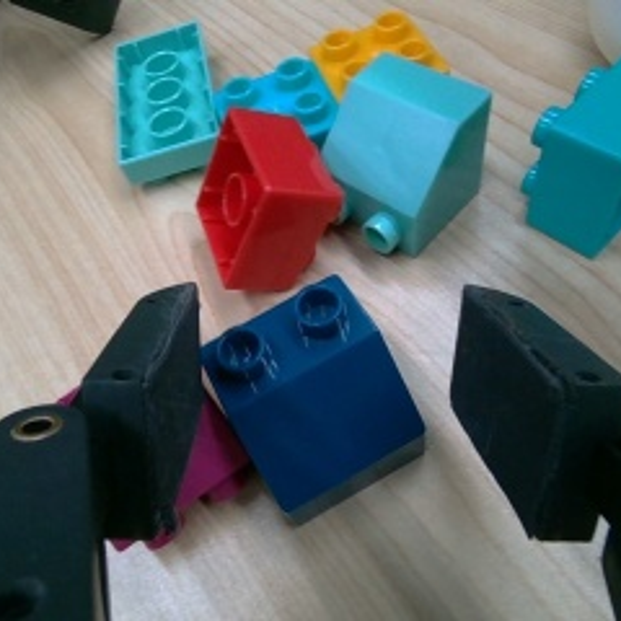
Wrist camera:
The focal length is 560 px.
* **the dark blue block at pixel <316, 404> aperture needed:** 0.03 metres.
* **breadth of the teal block at pixel <407, 135>:** 0.04 metres.
* **Euclidean distance the dark blue block at pixel <316, 404> to the teal block at pixel <407, 135>:** 0.07 metres.
